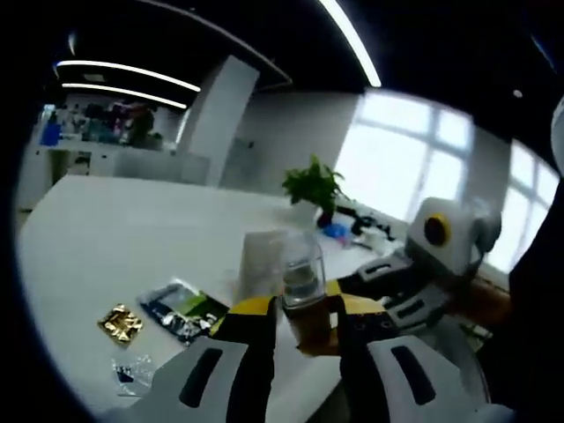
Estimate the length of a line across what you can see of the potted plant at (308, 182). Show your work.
True size ≈ 32.7 cm
Endpoints: (292, 169), (335, 205)
Size in pixels = sqrt((335 - 292)^2 + (205 - 169)^2) = 56 px
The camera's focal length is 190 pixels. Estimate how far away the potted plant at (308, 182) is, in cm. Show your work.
Depth = focal length * true size / size in pixels = 190 * 32.7 / 56 = 110.9 cm
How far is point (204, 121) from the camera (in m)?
2.120
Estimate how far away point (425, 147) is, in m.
1.885
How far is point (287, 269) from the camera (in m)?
0.100
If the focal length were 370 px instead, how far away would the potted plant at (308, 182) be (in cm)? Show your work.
Depth = focal length * true size / size in pixels = 370 * 32.7 / 56 = 216.1 cm
